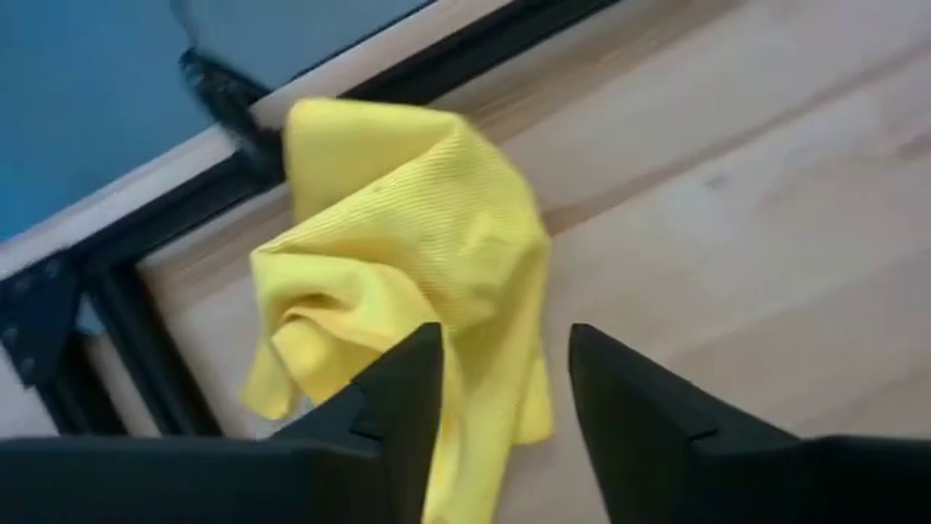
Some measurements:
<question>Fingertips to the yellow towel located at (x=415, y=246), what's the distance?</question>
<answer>The yellow towel located at (x=415, y=246) lies roughly 10.8 cm from the fingertips.</answer>
